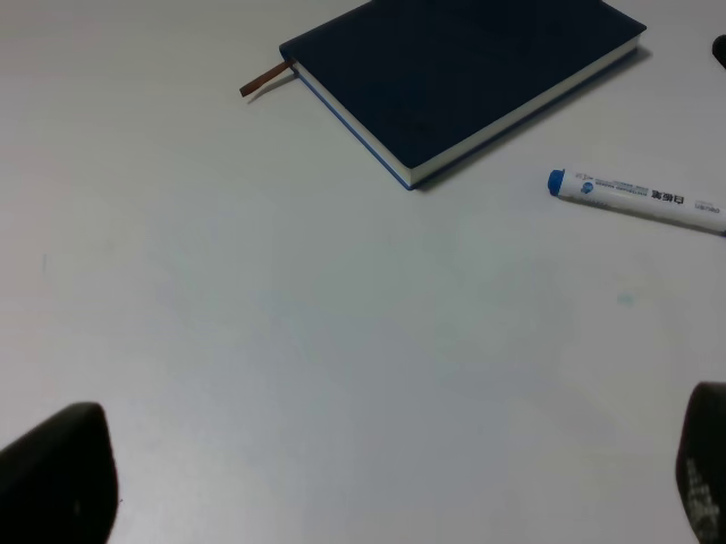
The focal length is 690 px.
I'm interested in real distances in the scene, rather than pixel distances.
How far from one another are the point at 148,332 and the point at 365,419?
13.6 cm

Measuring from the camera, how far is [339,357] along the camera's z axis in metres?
0.383

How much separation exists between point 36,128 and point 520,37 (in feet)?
1.139

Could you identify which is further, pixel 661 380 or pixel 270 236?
pixel 270 236

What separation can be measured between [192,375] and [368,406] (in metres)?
0.099

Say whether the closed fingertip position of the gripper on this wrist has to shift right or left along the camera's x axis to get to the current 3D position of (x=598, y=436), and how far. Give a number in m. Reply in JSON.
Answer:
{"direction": "right", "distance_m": 0.114}

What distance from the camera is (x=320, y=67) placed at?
1.589ft

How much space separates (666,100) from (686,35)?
0.245 feet

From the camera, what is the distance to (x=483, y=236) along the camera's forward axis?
0.425 metres

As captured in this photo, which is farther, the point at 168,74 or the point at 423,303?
the point at 168,74

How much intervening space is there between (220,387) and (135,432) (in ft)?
0.159

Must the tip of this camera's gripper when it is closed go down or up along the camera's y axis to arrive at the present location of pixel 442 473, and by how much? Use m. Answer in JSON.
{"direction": "down", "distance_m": 0.069}

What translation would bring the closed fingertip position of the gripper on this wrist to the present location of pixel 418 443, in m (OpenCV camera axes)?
(0.022, 0.056, 0.231)

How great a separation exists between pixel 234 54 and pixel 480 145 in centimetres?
20.3

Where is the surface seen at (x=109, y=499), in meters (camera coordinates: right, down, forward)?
(-0.047, 0.040, 0.125)

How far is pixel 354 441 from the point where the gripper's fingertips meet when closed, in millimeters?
240

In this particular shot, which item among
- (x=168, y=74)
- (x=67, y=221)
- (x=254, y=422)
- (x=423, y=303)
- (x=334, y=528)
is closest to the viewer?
(x=334, y=528)

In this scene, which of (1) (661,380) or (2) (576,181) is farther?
(2) (576,181)

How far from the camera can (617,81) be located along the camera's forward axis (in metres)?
0.495

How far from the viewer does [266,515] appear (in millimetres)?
337

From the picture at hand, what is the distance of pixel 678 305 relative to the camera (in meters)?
0.394

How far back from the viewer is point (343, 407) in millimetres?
367

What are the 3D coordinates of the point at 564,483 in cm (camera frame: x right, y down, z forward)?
(9.6, 10.2, 34.2)

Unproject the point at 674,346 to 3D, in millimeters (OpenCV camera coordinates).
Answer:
(167, 38, 381)

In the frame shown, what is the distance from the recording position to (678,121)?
47.1cm

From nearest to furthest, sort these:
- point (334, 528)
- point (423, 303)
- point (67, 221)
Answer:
point (334, 528) < point (423, 303) < point (67, 221)

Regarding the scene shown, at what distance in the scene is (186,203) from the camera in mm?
447
